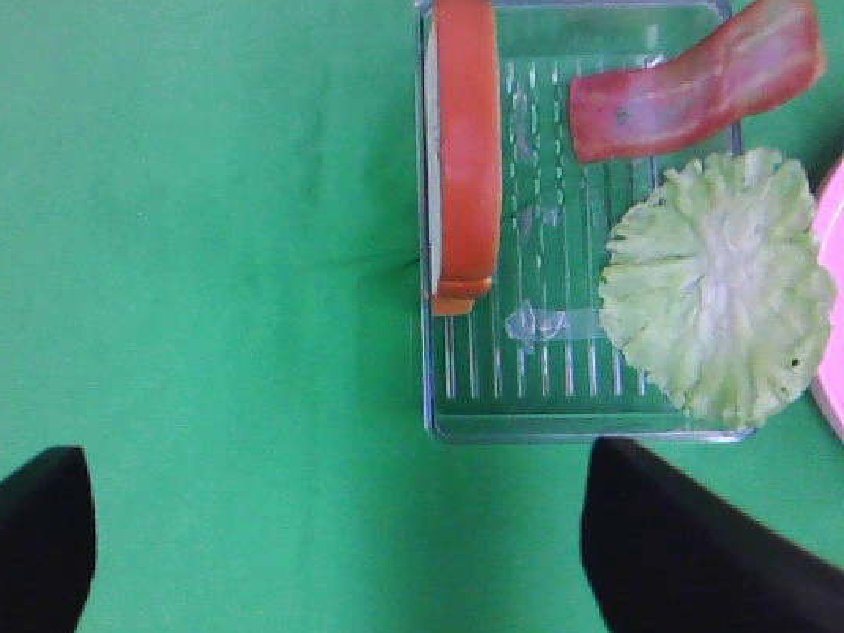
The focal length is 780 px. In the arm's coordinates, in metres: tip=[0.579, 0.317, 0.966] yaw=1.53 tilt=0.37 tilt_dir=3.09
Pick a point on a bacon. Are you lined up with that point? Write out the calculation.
Bacon: at (765, 57)
Spot straight below the gripper: (321, 365)
Gap right in the picture: about 0.171 m
Gap up in the picture: about 0.127 m
Picture right, in the arm's axes = (cos(yaw), sin(yaw)) = (cos(1.53), sin(1.53)) = (0.041, 0.999)
Picture up, in the arm's axes = (-sin(yaw), cos(yaw)) = (-0.999, 0.041)
Move = gap right * picture right + gap up * picture up = 0.171 * (0.041, 0.999) + 0.127 * (-0.999, 0.041) = (-0.120, 0.176) m
New position = tip + move = (0.579, 0.317) + (-0.120, 0.176) = (0.459, 0.493) m
Distance to move = sqrt((-0.120)^2 + 0.176^2) = 0.213 m
Lined up (within 0.02 m)? 0.213 >= 0.02, so no
